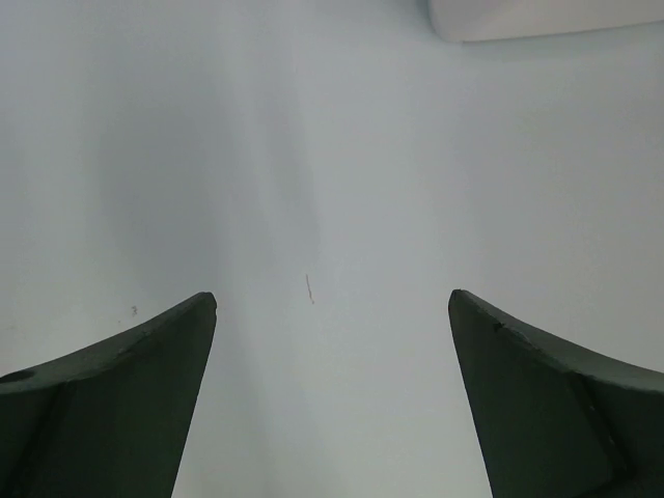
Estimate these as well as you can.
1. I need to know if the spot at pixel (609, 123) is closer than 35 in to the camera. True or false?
True
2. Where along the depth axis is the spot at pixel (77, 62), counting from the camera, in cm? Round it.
About 30 cm
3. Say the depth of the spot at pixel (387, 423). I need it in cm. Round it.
About 36 cm
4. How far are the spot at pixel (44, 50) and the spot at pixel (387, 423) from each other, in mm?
About 406 mm
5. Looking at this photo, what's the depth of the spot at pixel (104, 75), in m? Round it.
About 0.31 m
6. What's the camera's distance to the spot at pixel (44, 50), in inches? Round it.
About 12 in
